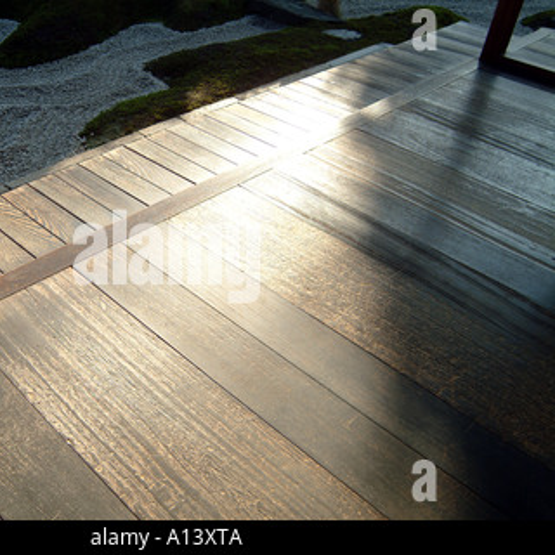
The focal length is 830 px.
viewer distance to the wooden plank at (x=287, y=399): 2.0 metres
